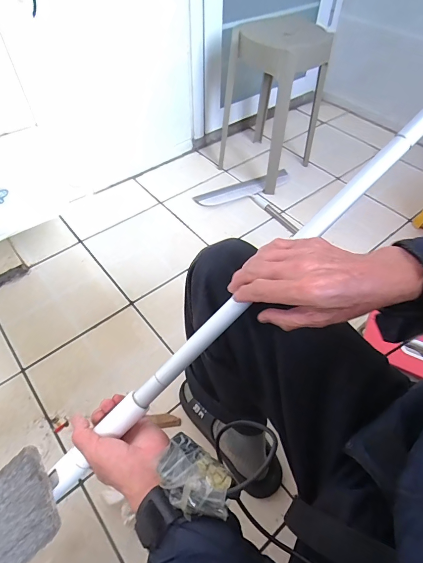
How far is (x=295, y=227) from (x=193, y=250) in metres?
0.338

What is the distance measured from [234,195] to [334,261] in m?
0.894

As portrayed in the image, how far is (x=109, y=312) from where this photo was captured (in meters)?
0.898

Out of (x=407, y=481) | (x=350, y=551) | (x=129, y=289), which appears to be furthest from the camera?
(x=129, y=289)

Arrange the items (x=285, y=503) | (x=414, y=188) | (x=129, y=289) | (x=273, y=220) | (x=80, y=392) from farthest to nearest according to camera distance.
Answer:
(x=414, y=188) → (x=273, y=220) → (x=129, y=289) → (x=80, y=392) → (x=285, y=503)

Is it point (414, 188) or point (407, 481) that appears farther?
point (414, 188)

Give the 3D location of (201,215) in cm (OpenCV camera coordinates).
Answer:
(-3.4, -21.9, 112.6)

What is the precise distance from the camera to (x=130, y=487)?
1.094 feet

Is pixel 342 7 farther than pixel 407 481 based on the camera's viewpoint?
Yes

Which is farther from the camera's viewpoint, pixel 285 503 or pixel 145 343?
pixel 145 343

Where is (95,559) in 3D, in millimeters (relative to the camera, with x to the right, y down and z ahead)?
(-200, 479, 586)

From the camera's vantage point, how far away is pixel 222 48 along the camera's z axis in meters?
1.134

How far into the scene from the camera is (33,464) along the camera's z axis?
0.413m

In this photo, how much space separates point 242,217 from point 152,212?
0.989 ft

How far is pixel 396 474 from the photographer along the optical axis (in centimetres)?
33.0

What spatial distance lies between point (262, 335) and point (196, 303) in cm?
9.3

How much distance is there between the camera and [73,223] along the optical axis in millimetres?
1092

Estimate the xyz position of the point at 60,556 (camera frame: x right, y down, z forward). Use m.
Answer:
(-0.263, 0.479, 0.592)

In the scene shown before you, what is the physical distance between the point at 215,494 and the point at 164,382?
13.5 cm

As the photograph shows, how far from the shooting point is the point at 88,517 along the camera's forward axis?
627mm

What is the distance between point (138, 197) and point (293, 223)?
1.759 feet

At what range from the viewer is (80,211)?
3.675 ft

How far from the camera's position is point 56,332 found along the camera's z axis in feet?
2.830
